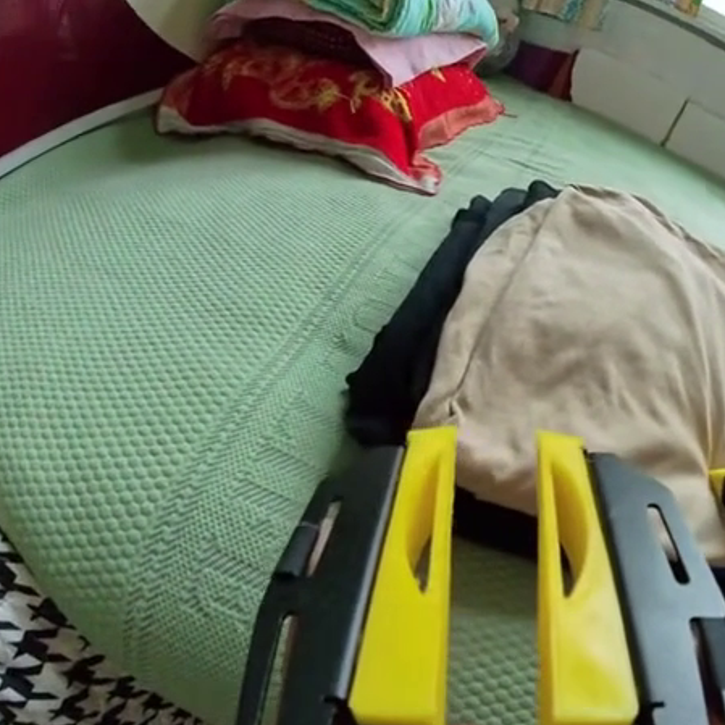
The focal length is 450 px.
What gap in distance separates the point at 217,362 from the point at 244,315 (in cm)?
3.9

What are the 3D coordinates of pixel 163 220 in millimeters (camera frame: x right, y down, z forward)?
(-153, -109, 336)

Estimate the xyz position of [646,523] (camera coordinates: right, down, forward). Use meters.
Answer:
(0.056, 0.031, 0.074)

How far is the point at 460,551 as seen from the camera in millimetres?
180

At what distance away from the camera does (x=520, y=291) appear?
0.217 m

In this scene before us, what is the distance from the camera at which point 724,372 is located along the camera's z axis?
207mm

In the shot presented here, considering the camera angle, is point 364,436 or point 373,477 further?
point 364,436

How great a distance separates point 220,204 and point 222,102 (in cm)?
21.3

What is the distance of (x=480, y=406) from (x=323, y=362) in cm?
9.9

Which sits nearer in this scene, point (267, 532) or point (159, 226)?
point (267, 532)

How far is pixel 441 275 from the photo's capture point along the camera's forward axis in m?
0.257

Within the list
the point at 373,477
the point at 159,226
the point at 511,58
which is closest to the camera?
the point at 373,477

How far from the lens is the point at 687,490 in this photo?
0.556 feet

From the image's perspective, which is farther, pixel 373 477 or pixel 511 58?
pixel 511 58

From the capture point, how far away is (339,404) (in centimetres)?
22.7

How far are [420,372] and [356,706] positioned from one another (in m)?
0.150

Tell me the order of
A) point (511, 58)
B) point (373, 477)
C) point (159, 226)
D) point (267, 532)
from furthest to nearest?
point (511, 58) → point (159, 226) → point (267, 532) → point (373, 477)

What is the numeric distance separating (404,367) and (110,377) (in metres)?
0.146

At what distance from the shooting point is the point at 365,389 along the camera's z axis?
7.95 inches

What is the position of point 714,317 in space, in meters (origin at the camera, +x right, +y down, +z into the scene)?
(0.218, -0.040, 0.231)

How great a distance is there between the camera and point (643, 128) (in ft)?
3.320

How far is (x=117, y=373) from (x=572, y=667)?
23.3 centimetres

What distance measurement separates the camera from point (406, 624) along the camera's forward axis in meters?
0.068
